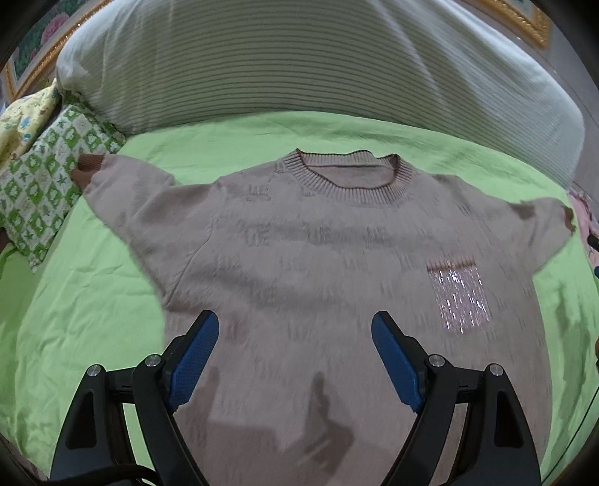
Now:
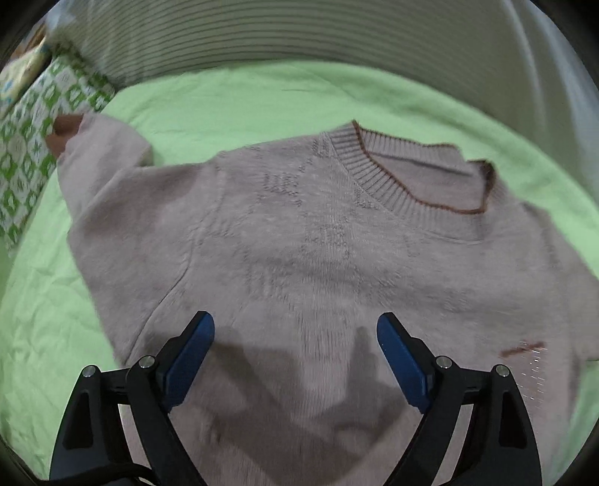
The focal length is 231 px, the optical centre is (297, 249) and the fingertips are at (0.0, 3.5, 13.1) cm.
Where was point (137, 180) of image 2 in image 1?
[172, 193]
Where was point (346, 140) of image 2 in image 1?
[293, 161]
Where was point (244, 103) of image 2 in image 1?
[230, 146]
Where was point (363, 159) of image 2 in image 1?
[304, 170]
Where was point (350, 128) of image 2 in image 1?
[295, 153]
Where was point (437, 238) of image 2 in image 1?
[357, 206]
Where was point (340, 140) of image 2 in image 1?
[289, 161]
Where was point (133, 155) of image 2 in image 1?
[159, 183]
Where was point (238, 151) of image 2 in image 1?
[231, 175]
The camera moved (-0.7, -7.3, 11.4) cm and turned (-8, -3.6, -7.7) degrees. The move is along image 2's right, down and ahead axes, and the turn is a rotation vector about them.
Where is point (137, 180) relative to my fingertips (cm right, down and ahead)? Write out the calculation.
In image 1: (172, 193)
Lens distortion: too large to triangulate
Estimated depth ~ 16.1 cm
Right of the camera ~ -14.0 cm
Down from the camera ~ -6.0 cm
From the fingertips = (right, down, depth) - fingertips = (-14.0, -6.0, 16.1) - (0.0, 3.5, 13.1) = (-14.0, -9.5, 3.0) cm
Between the fingers? no
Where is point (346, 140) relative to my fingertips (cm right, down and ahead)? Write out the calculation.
In image 1: (293, 161)
Lens distortion: too large to triangulate
Estimated depth ~ 16.5 cm
Right of the camera ~ 3.9 cm
Down from the camera ~ -8.6 cm
From the fingertips = (right, down, depth) - fingertips = (3.9, -8.6, 16.5) - (0.0, 3.5, 13.1) = (3.9, -12.1, 3.4) cm
Between the fingers? no
